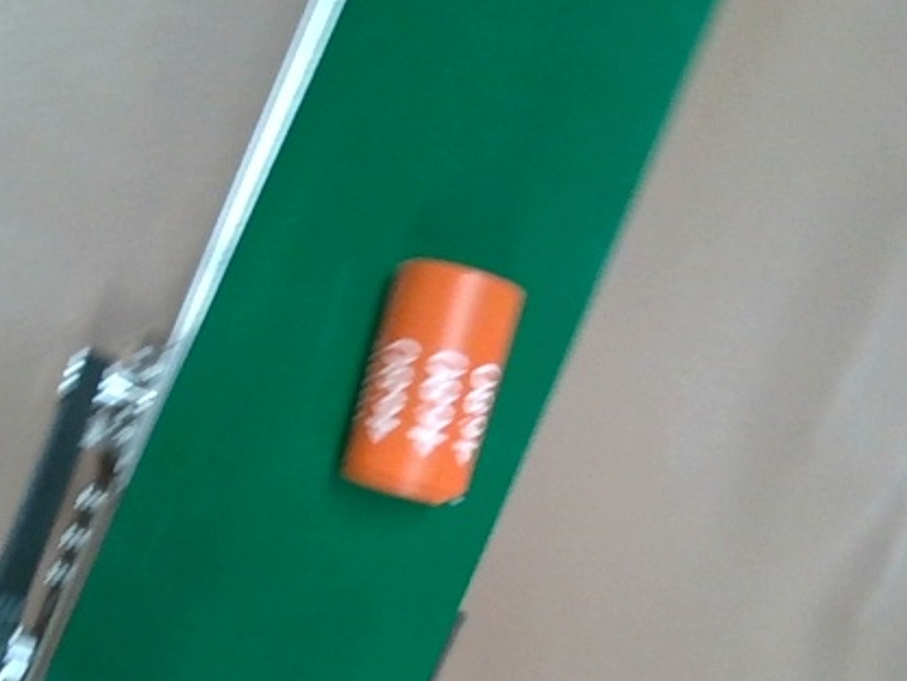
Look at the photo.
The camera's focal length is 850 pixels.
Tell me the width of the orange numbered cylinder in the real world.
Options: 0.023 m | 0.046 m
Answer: 0.046 m
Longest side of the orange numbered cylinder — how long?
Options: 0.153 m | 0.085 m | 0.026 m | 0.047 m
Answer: 0.085 m
